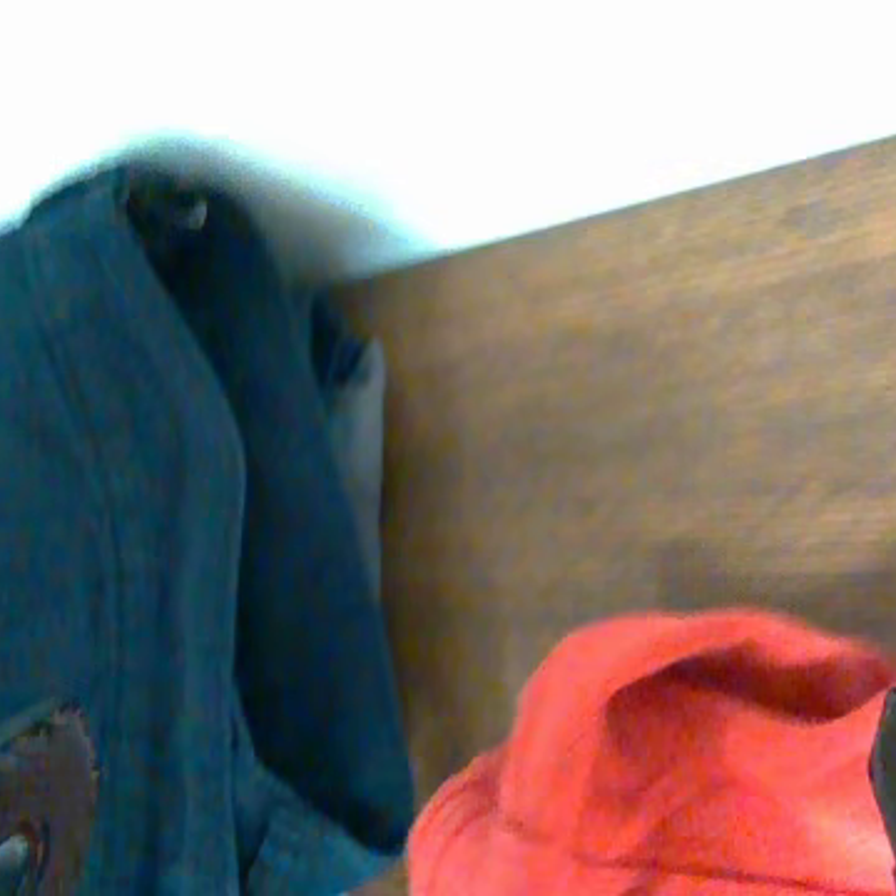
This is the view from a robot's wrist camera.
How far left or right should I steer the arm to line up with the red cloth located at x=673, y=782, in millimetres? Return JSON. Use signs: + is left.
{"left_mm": -33}
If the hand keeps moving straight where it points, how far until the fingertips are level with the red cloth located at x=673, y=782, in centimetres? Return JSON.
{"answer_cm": 3.0}
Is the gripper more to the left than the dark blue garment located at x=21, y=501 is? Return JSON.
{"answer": false}
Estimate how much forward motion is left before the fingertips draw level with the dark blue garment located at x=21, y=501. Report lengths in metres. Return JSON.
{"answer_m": 0.106}
